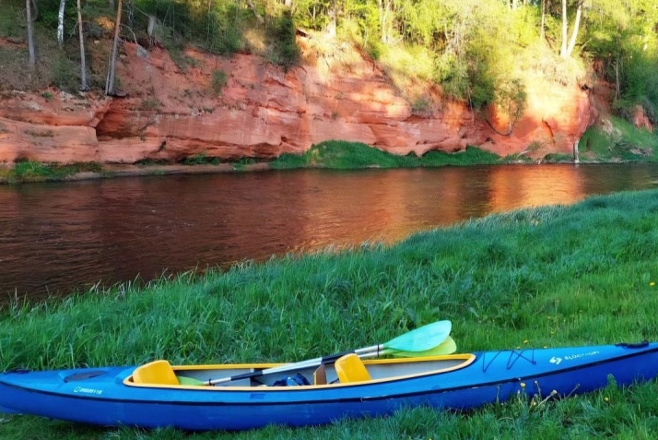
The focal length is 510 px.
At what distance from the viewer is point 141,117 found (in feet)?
76.3

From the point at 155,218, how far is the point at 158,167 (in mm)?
11293

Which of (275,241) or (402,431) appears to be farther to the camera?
(275,241)

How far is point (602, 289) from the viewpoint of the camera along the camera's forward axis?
5.74 meters

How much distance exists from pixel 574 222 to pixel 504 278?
425 cm

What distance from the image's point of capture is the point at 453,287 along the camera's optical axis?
6.19m

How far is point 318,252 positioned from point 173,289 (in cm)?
324

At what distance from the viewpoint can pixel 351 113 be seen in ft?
104

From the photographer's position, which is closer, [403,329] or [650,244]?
[403,329]

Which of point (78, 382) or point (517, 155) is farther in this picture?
point (517, 155)

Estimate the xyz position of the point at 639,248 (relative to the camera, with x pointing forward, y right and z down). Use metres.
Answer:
(7.39, 4.47, 0.41)

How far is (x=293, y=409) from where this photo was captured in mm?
3414

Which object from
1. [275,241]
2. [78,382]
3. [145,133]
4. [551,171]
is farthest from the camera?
[551,171]

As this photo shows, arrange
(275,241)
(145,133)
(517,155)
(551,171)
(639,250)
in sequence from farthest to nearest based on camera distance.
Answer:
(517,155) > (551,171) > (145,133) > (275,241) > (639,250)

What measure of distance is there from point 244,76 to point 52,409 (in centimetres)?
2551

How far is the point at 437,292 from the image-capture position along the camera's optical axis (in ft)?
19.9

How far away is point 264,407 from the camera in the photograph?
11.2 ft

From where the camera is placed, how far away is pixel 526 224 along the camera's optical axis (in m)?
10.2

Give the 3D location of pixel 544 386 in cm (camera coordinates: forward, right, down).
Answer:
(333, 141, 108)

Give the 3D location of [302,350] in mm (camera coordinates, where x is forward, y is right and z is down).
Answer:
(4817, -248, 1236)

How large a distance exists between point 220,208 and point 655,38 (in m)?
48.4

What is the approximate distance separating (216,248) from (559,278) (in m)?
6.51

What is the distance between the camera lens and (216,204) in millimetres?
15659
